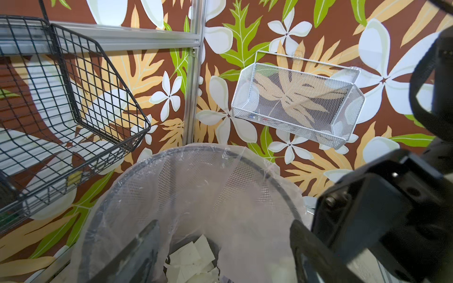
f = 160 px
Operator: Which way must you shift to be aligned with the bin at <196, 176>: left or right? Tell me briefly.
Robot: Left, I think.
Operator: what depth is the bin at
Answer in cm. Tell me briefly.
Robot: Its depth is about 28.3 cm.
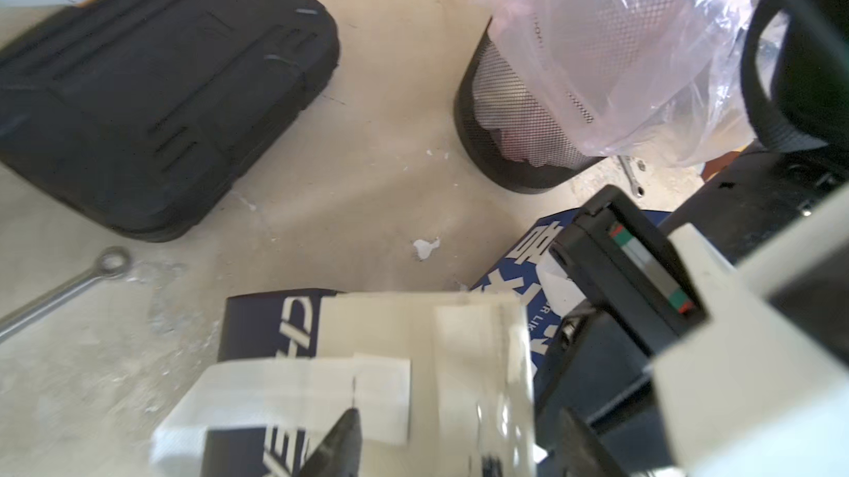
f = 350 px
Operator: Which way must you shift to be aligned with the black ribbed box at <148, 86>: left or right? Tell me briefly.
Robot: Left, I think.
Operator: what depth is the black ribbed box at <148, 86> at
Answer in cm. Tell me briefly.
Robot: Its depth is about 25.0 cm.
